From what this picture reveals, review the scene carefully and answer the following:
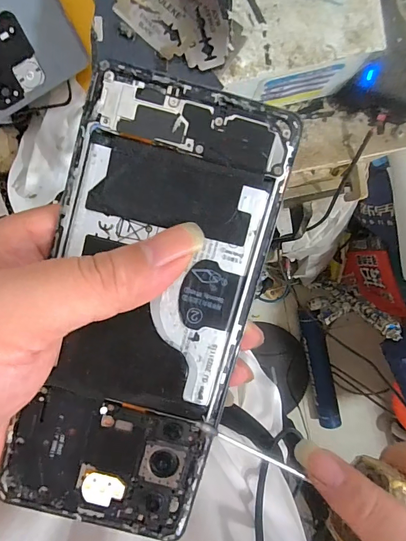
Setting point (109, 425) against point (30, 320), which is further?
point (109, 425)

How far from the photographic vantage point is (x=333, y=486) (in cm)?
14.0

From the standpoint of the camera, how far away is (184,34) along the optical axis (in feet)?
0.608

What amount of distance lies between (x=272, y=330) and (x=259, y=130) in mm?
1220

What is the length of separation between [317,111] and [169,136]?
7.06 inches

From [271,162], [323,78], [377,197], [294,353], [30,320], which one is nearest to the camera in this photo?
[30,320]

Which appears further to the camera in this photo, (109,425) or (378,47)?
(378,47)

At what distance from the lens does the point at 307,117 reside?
0.269m

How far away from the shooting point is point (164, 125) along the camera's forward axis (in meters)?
0.129

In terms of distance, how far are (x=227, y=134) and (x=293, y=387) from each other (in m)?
1.307

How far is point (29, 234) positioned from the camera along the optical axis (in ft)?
0.419

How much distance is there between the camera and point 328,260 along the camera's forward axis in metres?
1.206

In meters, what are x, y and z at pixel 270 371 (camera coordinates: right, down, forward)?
(0.236, 0.361, 1.311)

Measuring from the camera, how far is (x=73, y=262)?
111mm

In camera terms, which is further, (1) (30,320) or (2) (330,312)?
(2) (330,312)

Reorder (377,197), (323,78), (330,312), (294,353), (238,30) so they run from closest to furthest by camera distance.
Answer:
(238,30) < (323,78) < (377,197) < (330,312) < (294,353)

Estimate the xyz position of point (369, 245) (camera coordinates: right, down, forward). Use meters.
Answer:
(0.459, -0.065, 1.051)

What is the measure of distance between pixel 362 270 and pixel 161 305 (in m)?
1.085

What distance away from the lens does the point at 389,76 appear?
236mm

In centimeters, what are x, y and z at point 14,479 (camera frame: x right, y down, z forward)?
(-7.1, 7.9, 13.5)

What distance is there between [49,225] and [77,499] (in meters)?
0.103

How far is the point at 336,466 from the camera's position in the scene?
14.4 centimetres

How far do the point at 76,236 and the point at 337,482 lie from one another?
5.28 inches
